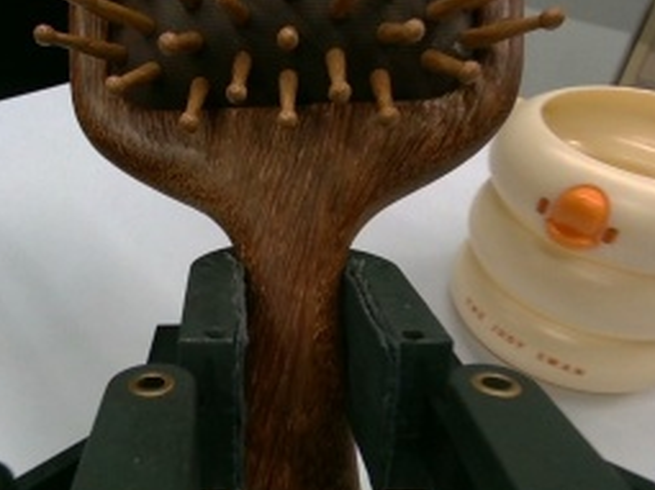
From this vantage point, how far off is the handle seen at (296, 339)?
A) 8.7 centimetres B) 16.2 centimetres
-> A
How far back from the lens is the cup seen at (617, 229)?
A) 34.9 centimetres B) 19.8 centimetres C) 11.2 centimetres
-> B
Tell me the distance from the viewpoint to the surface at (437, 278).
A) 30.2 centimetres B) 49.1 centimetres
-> A
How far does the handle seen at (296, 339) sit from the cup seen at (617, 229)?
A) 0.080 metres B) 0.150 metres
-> B
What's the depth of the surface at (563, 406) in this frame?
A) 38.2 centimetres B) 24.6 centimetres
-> B
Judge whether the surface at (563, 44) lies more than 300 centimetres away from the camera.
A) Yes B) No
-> B
